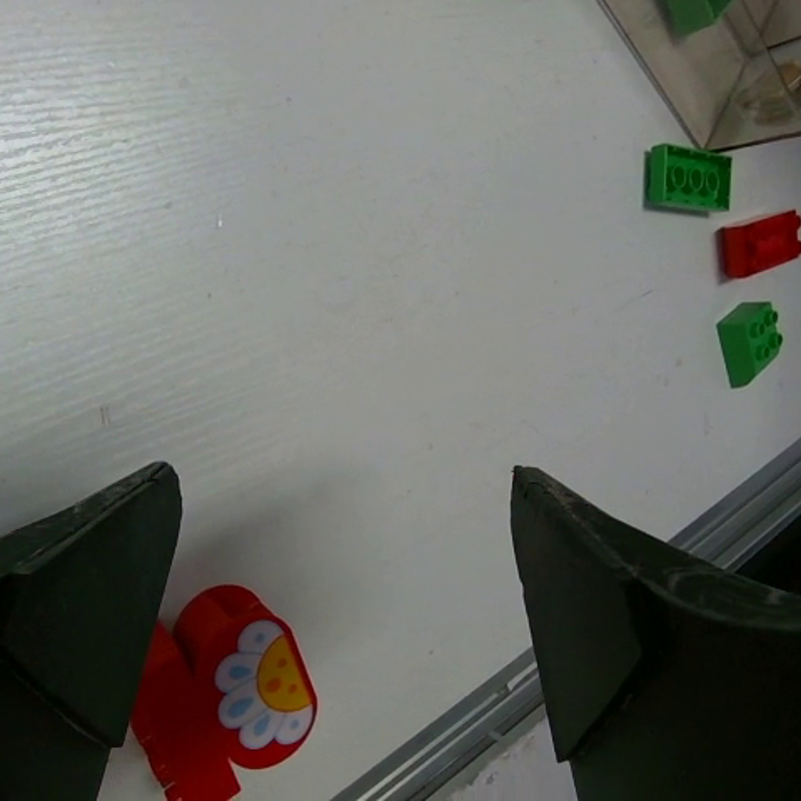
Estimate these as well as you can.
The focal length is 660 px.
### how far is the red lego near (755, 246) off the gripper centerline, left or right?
right by 9.5 inches

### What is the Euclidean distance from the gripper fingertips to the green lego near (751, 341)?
roughly 14.2 inches

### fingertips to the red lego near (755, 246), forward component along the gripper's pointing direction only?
roughly 9.7 inches

